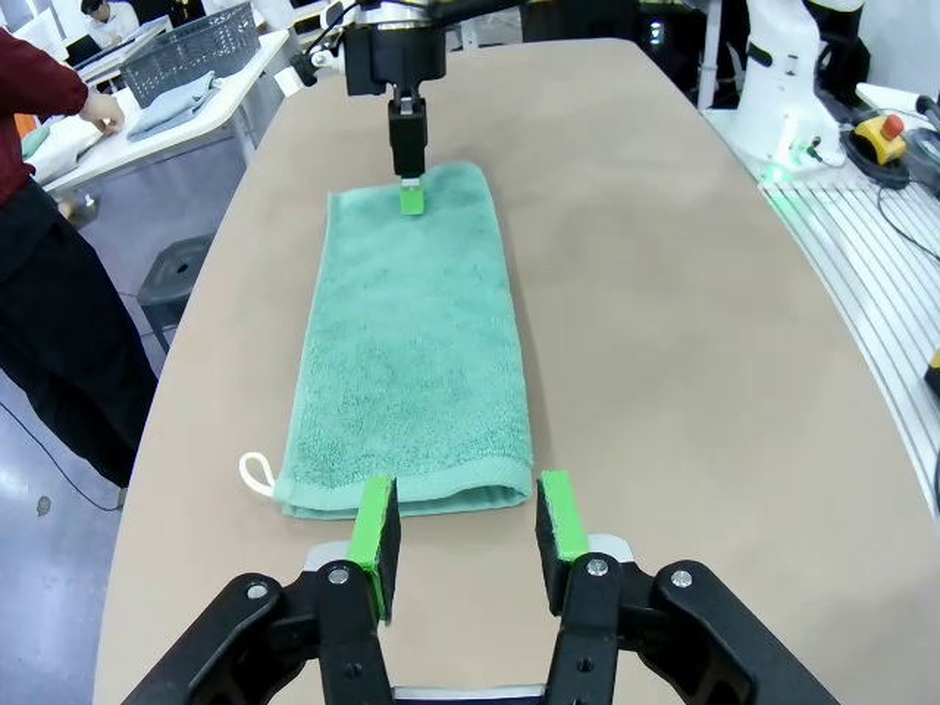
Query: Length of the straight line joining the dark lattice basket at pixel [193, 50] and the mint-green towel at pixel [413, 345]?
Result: My estimate is 98.1 cm.
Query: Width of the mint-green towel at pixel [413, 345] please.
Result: It's about 17.3 cm across.
